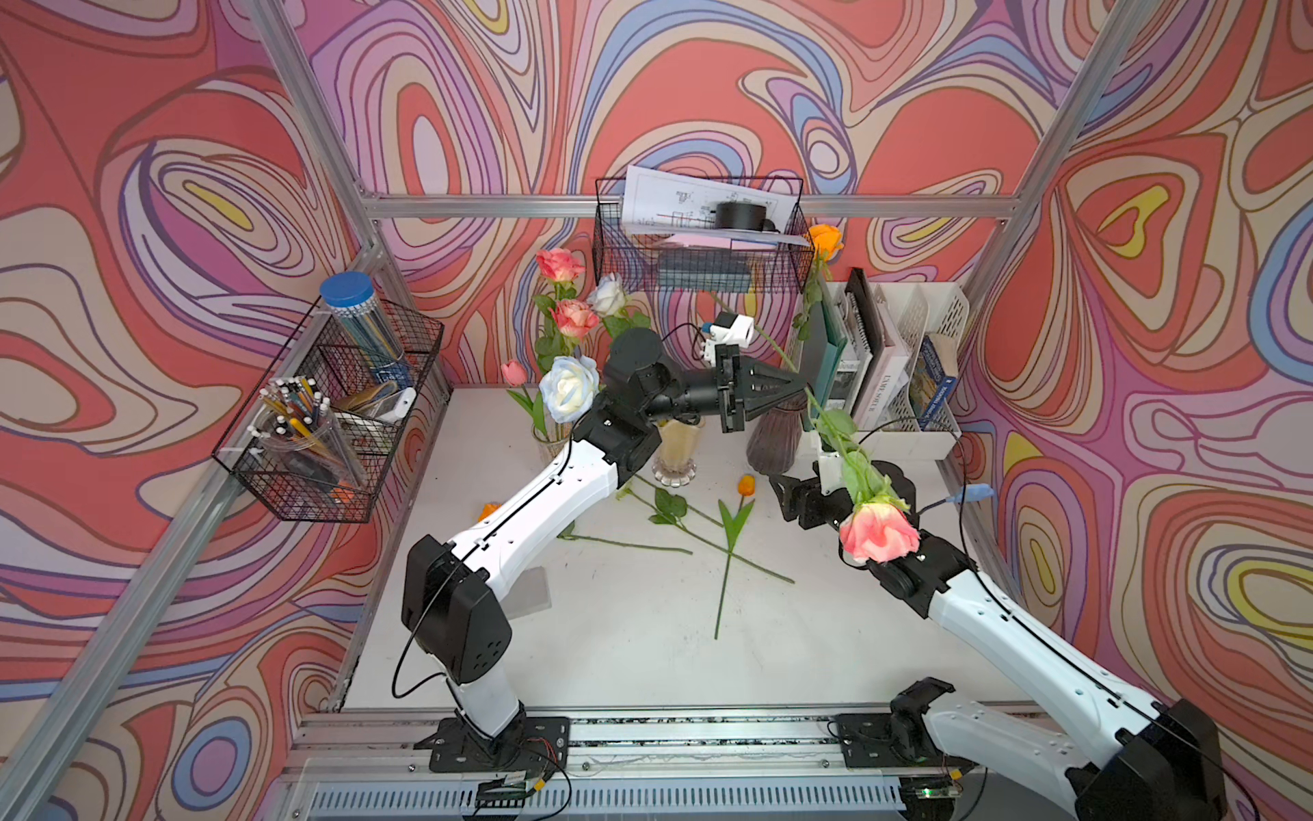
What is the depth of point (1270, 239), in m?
0.549
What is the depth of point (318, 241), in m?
0.822
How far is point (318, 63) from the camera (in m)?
0.753
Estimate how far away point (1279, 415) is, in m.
0.548
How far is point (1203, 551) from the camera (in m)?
0.618
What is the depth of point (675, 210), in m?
0.884
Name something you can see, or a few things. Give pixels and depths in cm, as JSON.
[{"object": "orange rose tall stem", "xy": [827, 242], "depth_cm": 87.6}, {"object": "black tape roll", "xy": [749, 217], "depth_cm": 83.7}, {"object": "white papers in basket", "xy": [655, 202], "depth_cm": 87.7}, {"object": "blue lid pencil jar", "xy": [351, 295], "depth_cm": 71.5}, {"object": "blue treehouse book", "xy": [931, 388], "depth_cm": 102.7}, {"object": "cup of pencils", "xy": [297, 424], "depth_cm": 58.4}]
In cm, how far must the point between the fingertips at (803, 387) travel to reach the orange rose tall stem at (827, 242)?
42.2
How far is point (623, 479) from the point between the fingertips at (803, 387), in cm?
23.5
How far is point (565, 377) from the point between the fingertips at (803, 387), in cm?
28.6
